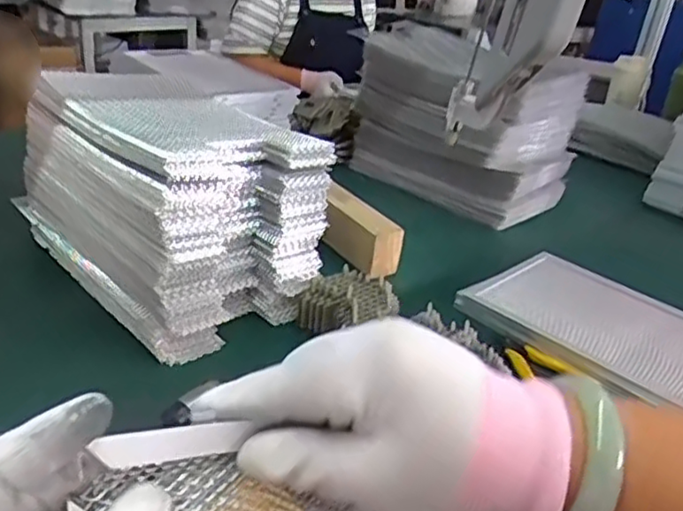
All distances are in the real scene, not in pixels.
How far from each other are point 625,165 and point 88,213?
1.09 meters

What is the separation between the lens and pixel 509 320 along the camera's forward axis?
2.486ft

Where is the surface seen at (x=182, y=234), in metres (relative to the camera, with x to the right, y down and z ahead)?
(-0.147, -0.019, 0.617)

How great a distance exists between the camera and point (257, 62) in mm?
1658

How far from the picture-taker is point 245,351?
2.290 ft

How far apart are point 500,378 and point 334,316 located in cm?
44.6

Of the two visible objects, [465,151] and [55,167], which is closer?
[55,167]

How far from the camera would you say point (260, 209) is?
2.341ft

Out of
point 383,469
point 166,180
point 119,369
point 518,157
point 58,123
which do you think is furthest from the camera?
point 518,157

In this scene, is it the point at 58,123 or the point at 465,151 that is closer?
the point at 58,123

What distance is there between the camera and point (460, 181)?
108.6 centimetres

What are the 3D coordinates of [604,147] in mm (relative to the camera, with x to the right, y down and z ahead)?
(553, -228, 1405)

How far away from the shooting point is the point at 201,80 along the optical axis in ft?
4.37

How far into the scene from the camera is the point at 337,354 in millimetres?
255

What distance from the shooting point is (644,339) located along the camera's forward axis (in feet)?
2.77

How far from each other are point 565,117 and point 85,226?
0.73 meters

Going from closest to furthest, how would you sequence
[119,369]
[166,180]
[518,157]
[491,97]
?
[491,97]
[166,180]
[119,369]
[518,157]

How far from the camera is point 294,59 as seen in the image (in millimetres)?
1728

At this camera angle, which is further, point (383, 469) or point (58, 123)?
point (58, 123)

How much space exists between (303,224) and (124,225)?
18.5cm

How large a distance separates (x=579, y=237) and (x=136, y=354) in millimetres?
810

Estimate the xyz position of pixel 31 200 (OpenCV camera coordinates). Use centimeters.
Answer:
(-37.9, -6.8, 81.2)

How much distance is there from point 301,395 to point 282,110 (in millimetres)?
978
